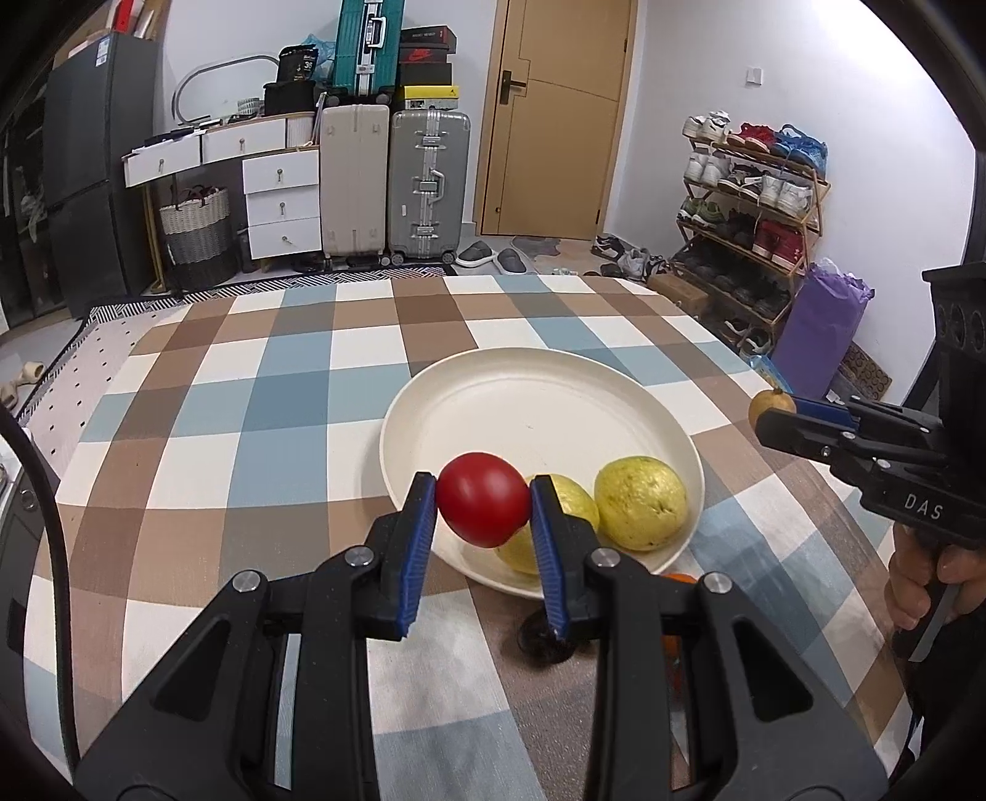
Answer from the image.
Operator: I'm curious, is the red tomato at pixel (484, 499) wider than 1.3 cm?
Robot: yes
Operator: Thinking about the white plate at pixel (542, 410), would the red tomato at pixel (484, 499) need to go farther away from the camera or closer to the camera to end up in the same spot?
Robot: farther
